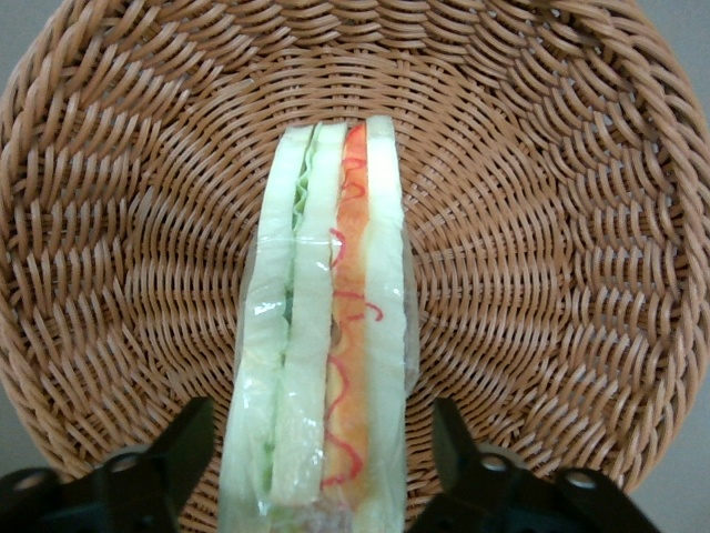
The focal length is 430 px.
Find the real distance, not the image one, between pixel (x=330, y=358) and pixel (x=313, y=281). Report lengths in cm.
roughly 2.5 cm

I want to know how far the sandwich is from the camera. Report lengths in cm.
roughly 12.6 cm

